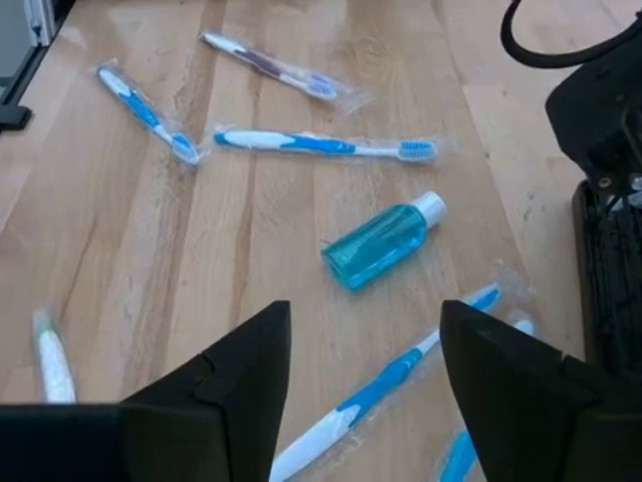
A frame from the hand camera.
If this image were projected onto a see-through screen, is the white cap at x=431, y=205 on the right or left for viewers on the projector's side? right
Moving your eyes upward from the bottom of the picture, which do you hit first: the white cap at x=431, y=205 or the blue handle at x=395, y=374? the blue handle
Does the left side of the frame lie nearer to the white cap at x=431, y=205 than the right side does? no
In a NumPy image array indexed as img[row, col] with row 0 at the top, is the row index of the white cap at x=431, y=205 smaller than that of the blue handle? yes
